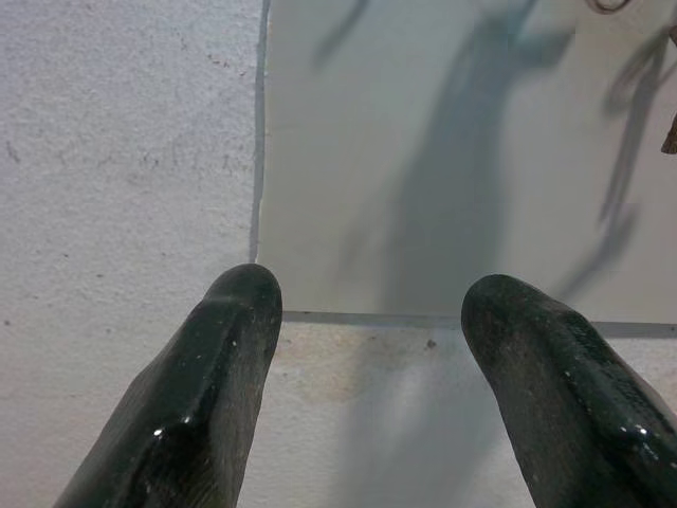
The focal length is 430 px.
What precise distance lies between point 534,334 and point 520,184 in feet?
0.492

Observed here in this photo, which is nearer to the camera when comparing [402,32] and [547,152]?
[402,32]

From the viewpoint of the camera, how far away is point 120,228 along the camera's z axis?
0.197 metres

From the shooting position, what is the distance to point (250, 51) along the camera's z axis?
6.94 inches

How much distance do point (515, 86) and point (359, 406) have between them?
188 mm

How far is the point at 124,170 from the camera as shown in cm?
18.8

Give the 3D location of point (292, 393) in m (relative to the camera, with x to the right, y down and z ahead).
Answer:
(-0.029, 0.079, 0.242)

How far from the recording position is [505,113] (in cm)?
19.4

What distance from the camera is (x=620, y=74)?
19.3cm

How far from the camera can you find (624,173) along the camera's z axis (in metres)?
0.211

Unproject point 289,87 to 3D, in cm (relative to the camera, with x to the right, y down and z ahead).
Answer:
(-2.3, -7.0, 18.2)

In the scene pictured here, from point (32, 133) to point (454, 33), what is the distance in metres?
0.182

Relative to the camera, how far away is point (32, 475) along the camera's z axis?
24.3cm

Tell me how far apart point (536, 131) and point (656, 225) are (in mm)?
90

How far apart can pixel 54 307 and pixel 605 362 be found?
231mm

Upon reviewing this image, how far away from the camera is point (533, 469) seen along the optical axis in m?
0.074

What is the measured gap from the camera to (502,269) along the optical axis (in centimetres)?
22.5

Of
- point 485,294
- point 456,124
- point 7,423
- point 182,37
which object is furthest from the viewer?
point 7,423

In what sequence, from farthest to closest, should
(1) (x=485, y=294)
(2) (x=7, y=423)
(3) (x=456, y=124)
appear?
(2) (x=7, y=423)
(3) (x=456, y=124)
(1) (x=485, y=294)

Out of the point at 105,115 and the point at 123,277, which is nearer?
the point at 105,115

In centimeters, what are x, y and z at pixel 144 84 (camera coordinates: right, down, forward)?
(-8.3, -7.0, 17.7)

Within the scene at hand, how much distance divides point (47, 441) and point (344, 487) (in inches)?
6.90

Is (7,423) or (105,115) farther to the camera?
(7,423)
